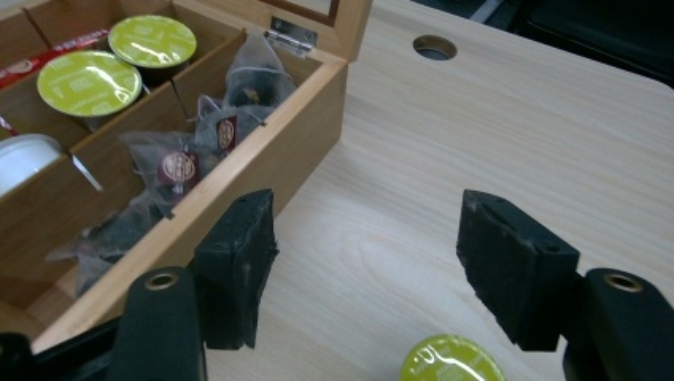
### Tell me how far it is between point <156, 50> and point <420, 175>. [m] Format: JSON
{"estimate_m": 0.209}

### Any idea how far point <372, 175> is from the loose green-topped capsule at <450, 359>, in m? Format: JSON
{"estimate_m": 0.144}

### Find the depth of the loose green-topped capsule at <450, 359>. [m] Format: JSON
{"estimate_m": 0.164}

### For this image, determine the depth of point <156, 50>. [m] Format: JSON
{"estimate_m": 0.229}

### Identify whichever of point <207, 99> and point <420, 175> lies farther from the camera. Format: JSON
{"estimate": "point <420, 175>"}

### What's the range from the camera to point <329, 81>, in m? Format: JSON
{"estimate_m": 0.220}

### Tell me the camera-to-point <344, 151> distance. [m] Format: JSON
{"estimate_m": 0.284}

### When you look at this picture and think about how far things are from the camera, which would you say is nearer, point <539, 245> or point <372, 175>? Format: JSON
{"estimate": "point <539, 245>"}

